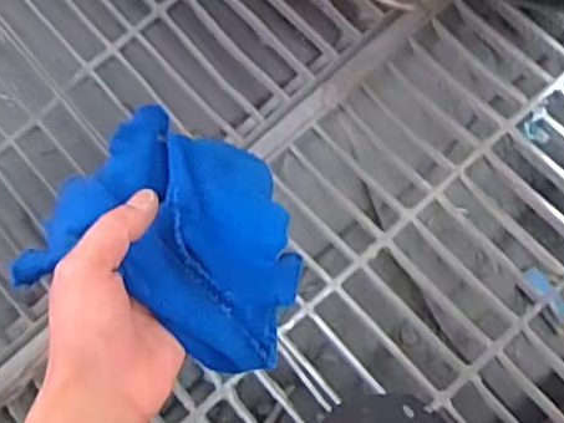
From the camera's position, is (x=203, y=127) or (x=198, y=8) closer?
(x=198, y=8)

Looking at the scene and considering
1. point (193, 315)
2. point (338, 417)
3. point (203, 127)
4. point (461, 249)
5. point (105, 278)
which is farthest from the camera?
point (203, 127)

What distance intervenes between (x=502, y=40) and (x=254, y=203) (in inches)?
26.47

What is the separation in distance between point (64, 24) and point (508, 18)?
0.660 metres

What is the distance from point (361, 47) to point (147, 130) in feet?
1.804

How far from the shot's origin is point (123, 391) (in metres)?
0.355

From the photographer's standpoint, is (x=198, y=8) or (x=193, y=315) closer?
(x=193, y=315)

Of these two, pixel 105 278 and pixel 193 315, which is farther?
pixel 193 315

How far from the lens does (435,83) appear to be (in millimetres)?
927

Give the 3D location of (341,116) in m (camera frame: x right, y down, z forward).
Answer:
(0.077, -0.122, 0.906)

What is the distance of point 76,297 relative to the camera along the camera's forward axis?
1.136 feet

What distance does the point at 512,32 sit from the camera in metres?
0.964

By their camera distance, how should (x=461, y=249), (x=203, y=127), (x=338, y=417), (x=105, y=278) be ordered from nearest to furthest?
(x=105, y=278)
(x=338, y=417)
(x=461, y=249)
(x=203, y=127)

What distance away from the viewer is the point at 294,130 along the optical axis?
903 millimetres

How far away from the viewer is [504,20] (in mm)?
958

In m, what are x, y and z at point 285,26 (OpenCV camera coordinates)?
(0.005, -0.258, 0.987)

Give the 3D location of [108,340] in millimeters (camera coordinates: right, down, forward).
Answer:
(-85, 64, 350)

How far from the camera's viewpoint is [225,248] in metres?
0.398

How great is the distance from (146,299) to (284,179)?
0.527m

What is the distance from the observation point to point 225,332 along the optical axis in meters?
0.402

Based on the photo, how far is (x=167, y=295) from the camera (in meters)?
0.391

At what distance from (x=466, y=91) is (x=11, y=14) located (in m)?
0.740

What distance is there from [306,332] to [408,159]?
28.6 centimetres
